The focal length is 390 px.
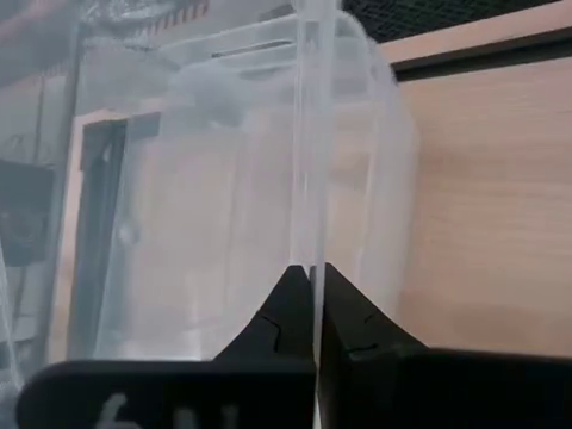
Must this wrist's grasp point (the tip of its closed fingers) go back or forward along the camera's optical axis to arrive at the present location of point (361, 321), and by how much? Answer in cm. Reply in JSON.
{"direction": "back", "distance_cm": 3.8}

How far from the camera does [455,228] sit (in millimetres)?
230

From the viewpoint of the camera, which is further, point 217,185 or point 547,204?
point 217,185

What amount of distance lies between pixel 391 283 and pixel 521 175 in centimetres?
9.2

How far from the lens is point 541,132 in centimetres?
21.0

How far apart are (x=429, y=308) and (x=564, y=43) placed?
0.16m

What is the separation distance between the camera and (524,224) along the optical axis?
8.28 inches

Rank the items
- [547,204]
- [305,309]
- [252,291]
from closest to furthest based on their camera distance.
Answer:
[305,309]
[547,204]
[252,291]

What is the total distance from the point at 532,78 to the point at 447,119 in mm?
45

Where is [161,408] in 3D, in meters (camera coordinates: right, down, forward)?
(-0.012, 0.018, 0.035)

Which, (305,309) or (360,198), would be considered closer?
(305,309)

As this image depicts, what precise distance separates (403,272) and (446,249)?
2.8 centimetres

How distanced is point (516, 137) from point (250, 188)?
0.572 feet

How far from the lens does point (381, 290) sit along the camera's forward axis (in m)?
0.25

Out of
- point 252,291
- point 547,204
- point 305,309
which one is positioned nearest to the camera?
point 305,309

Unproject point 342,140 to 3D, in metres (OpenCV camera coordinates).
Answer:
(0.038, -0.051, 0.269)

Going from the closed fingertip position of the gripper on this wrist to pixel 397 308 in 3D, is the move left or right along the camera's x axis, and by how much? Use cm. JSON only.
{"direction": "right", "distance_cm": 6.5}

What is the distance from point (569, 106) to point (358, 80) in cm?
12.0

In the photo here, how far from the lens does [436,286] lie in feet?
0.76

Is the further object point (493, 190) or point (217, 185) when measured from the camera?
point (217, 185)

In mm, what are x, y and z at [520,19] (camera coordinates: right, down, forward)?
(131, -109, 225)

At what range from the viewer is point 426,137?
0.802 feet

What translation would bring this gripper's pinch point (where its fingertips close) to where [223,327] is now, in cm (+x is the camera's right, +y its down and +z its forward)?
(-5.0, 6.6, 17.7)

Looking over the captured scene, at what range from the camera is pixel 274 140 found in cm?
29.6

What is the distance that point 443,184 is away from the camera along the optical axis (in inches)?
9.29

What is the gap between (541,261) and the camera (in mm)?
205

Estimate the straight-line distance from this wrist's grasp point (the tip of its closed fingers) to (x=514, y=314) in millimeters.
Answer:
157
